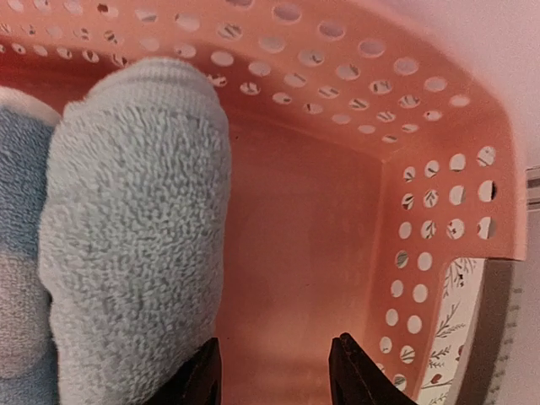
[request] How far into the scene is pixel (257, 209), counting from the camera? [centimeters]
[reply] about 13.1cm
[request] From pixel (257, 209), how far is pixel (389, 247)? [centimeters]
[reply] about 7.1cm
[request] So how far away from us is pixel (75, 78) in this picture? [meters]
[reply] about 0.108m
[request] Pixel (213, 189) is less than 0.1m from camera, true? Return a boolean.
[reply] true
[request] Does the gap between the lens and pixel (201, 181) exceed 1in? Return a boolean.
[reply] true
